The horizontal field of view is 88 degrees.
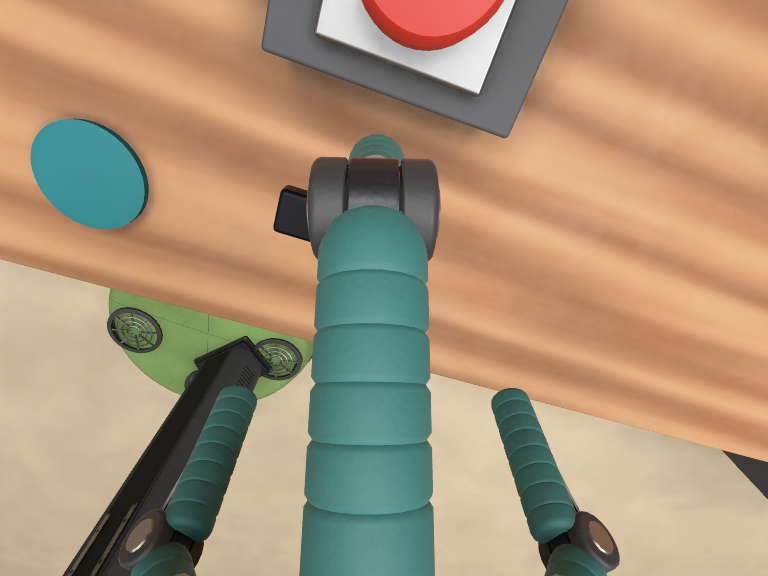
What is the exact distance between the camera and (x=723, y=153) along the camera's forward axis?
0.788 ft

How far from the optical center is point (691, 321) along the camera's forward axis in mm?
294

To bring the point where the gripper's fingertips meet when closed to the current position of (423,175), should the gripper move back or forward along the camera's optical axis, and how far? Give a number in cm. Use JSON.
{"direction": "back", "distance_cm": 8.4}

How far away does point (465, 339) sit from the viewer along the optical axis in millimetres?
301

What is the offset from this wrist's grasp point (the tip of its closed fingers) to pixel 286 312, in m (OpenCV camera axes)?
(-0.069, 0.002, 0.159)

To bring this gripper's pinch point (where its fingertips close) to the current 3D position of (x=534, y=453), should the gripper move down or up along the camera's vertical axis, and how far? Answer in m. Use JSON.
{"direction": "down", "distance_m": 0.035}

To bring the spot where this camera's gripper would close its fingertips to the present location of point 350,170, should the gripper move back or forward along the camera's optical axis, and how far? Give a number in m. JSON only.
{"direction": "back", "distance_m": 0.084}

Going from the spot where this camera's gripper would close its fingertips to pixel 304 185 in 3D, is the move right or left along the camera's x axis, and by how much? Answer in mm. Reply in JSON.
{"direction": "left", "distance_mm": 47}

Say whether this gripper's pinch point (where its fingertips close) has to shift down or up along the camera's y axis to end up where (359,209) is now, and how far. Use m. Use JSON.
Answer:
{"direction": "up", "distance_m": 0.025}

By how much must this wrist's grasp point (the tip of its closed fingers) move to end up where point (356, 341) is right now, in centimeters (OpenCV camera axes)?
(0.0, -1.1, -9.1)

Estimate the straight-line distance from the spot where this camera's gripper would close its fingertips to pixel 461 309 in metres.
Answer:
0.169

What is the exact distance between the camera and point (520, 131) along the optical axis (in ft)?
0.769

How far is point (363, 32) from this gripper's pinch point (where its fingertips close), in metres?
0.126

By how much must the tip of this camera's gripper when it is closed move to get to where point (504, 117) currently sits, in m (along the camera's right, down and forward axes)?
(0.059, -0.096, 0.053)

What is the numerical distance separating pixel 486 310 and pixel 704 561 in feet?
8.321

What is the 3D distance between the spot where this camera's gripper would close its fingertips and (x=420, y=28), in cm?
11.2

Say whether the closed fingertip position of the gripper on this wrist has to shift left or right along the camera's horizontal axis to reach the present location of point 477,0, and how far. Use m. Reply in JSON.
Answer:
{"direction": "right", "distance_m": 0.036}

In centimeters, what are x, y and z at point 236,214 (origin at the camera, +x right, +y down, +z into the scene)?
(-9.6, -4.8, 25.7)

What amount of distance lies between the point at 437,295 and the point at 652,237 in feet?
0.485

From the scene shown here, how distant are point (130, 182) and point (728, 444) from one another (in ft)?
1.697
